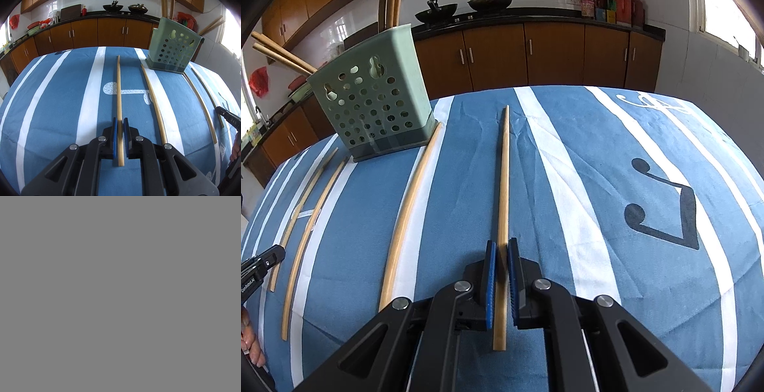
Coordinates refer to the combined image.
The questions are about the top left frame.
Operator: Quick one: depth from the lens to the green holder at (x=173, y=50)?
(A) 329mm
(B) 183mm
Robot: (B) 183mm
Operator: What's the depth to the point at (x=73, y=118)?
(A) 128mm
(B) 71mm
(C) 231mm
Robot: (A) 128mm
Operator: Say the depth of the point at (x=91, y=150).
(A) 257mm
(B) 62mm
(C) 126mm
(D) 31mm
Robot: (B) 62mm
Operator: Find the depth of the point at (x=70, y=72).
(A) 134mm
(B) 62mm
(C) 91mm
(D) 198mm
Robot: (D) 198mm
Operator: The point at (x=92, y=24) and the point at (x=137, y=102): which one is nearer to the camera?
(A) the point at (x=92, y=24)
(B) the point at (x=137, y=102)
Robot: (B) the point at (x=137, y=102)
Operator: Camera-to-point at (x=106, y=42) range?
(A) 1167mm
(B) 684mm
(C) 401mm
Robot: (A) 1167mm
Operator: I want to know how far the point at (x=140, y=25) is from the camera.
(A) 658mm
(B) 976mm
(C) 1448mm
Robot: (B) 976mm
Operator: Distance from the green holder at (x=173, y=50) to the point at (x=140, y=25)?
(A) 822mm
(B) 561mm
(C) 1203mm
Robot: (C) 1203mm
